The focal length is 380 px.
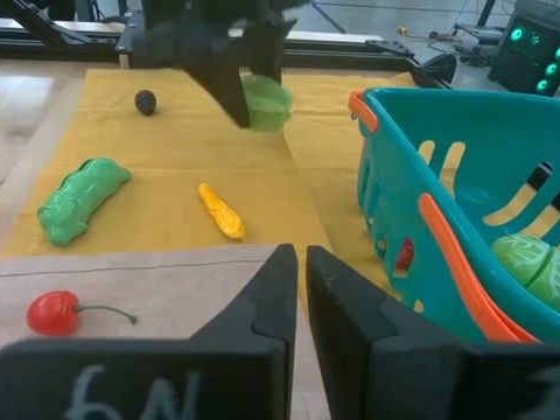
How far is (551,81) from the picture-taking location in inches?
109.86

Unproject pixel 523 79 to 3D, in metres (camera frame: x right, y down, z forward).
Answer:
(1.799, -0.964, 2.863)

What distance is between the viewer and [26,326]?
204 millimetres

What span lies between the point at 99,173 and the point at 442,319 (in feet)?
0.81

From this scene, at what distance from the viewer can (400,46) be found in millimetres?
618

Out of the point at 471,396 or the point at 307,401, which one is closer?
the point at 471,396

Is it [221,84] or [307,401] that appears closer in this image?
[307,401]

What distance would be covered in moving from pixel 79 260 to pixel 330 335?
0.21 metres

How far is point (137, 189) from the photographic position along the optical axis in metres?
0.30

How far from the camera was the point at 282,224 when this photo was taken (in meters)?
0.29

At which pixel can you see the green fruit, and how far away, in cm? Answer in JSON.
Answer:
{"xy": [267, 99], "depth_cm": 33.2}

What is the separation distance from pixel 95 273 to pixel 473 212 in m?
0.30

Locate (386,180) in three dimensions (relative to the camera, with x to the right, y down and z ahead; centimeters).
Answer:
(6.3, -1.8, 22.9)

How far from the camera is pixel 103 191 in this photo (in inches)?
10.98

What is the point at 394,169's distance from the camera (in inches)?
8.41

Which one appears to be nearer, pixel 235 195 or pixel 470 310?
pixel 470 310

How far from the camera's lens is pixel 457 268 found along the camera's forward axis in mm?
151

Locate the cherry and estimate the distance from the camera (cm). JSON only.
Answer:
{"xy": [55, 314], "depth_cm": 19.6}

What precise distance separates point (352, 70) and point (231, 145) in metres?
0.29
